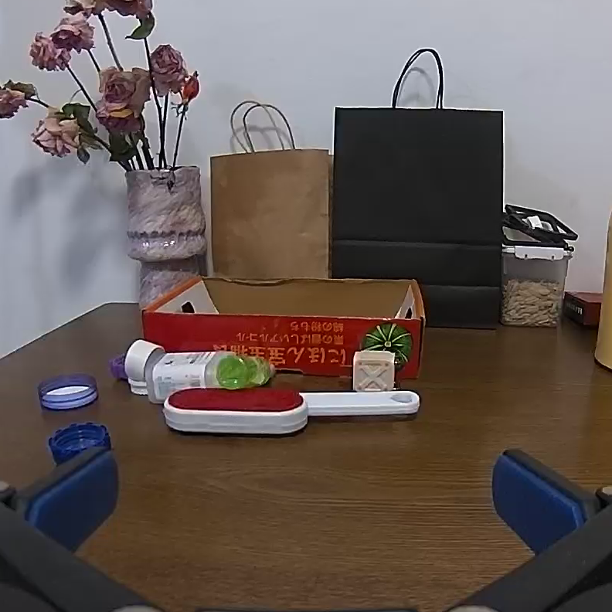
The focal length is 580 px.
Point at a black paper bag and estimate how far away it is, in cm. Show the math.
Pixel: (415, 176)
Edge pixels: (332, 185), (502, 189)
Size in the image = sqrt((502 - 332)^2 + (189 - 185)^2) = 170 px
Physical size: about 25.7 cm
Depth = focal length * physical size / size in the image = 580 * 25.7 / 170 = 87.7 cm
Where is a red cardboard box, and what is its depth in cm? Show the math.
Pixel: (307, 326)
Edge pixels: (142, 324), (422, 329)
Size in the image = sqrt((422 - 142)^2 + (329 - 324)^2) = 280 px
Physical size: about 33.3 cm
Depth = focal length * physical size / size in the image = 580 * 33.3 / 280 = 69.0 cm
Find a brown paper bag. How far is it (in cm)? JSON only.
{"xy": [269, 197], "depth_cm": 91.7}
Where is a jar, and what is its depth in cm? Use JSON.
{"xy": [535, 270], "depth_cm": 83.7}
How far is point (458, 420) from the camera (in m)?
0.54
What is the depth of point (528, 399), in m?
0.58
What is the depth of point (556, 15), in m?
0.82
